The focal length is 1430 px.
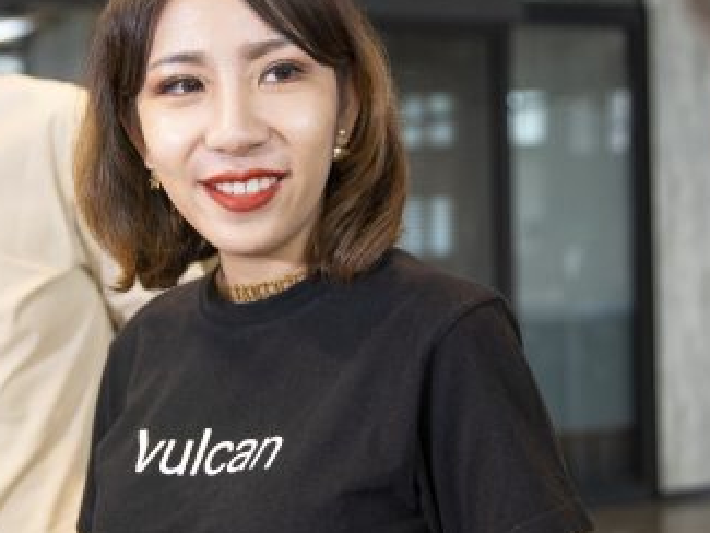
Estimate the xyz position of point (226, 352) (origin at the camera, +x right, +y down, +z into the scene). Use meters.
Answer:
(-0.12, 0.08, 1.37)

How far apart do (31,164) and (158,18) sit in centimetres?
68

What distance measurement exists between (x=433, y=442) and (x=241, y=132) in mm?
330

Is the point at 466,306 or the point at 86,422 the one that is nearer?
the point at 466,306

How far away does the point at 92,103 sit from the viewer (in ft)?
4.88

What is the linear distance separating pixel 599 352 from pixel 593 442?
0.49 metres

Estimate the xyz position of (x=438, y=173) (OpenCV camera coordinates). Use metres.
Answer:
(0.42, -0.47, 7.29)

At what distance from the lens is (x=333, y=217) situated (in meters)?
1.36

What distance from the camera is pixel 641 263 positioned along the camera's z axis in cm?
789

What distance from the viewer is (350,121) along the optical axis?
1414 millimetres

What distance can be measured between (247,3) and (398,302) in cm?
31

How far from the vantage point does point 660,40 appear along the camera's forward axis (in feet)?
26.0

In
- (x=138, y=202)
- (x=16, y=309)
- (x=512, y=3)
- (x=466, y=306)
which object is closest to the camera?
(x=466, y=306)

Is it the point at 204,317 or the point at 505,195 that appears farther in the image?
the point at 505,195

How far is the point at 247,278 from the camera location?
1398mm

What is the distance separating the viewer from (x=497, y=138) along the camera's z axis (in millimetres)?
7410

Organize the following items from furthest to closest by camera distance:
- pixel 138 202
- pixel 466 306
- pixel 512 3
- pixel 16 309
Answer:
1. pixel 512 3
2. pixel 16 309
3. pixel 138 202
4. pixel 466 306

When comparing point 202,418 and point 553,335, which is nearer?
point 202,418

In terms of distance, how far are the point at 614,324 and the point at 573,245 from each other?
0.51 meters

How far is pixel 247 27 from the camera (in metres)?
1.31

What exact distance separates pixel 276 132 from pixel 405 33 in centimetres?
597

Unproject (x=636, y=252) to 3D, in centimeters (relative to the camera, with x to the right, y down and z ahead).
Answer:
(154, -8, 790)

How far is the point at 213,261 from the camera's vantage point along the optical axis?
1522mm
